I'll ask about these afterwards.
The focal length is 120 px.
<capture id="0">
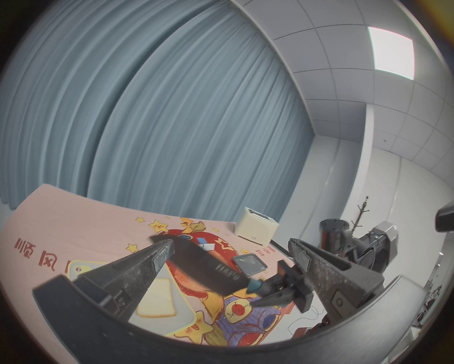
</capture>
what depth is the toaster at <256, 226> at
69.0 centimetres.
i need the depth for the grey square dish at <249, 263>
47.0 centimetres.
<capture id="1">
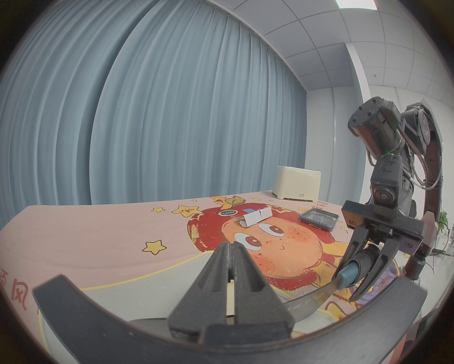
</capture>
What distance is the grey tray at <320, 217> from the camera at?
34.2 centimetres.
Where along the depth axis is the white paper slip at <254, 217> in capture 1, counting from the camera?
29.3 centimetres.
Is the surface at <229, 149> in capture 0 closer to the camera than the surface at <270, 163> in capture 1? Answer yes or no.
Yes.
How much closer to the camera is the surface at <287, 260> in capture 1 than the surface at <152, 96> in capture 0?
51.3 centimetres.
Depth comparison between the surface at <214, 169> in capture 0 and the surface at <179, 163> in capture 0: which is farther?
The surface at <214, 169> in capture 0.
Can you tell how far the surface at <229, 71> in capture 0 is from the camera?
90.9 centimetres.
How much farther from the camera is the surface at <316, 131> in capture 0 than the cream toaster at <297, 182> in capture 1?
189.5 centimetres.
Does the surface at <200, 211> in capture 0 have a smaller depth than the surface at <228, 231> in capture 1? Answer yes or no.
No.
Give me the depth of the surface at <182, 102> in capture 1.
76.7 centimetres.
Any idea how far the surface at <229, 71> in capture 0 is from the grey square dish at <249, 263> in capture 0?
146.1 centimetres.
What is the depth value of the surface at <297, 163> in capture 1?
213.2 centimetres.
